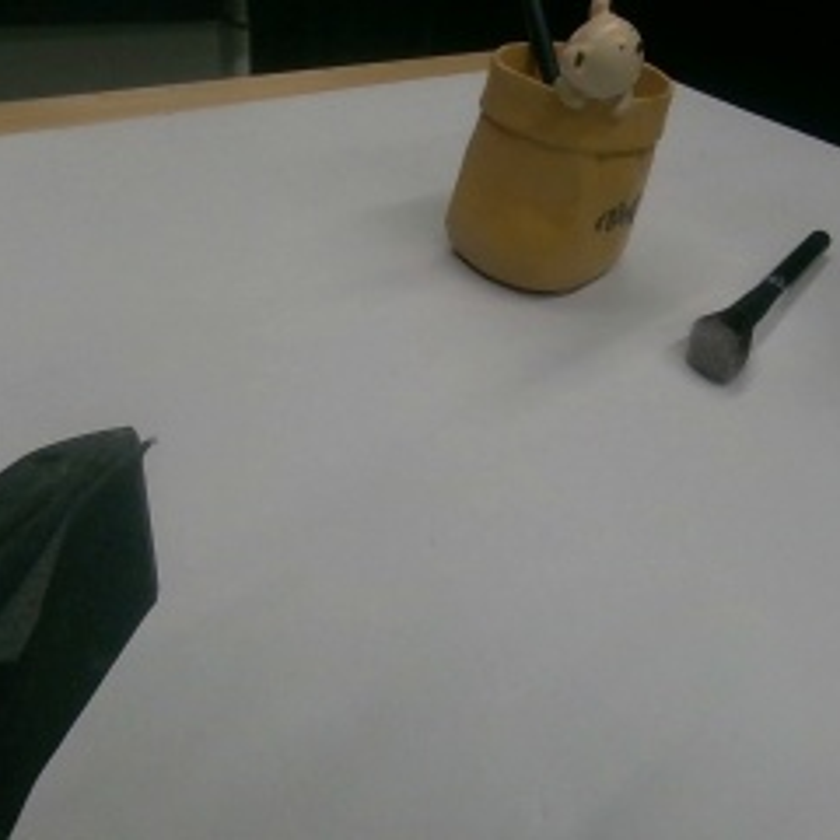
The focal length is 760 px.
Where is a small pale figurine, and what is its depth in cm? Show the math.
Location: (600, 61)
Opposite edges: (561, 49), (641, 62)
Apparent span = sqrt((641 - 561)^2 + (62 - 49)^2) = 81 px
True span ≈ 2.7 cm
Distance from the camera = focal length * true span / apparent span = 760 * 2.7 / 81 = 25.3 cm
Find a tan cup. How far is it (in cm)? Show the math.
Location: (554, 166)
Opposite edges: (471, 143), (642, 193)
Apparent span = sqrt((642 - 471)^2 + (193 - 143)^2) = 178 px
True span ≈ 7.1 cm
Distance from the camera = focal length * true span / apparent span = 760 * 7.1 / 178 = 30.3 cm
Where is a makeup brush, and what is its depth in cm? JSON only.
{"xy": [719, 344], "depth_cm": 27.8}
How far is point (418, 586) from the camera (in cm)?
19.3
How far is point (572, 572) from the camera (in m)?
0.204
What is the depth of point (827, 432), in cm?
27.1
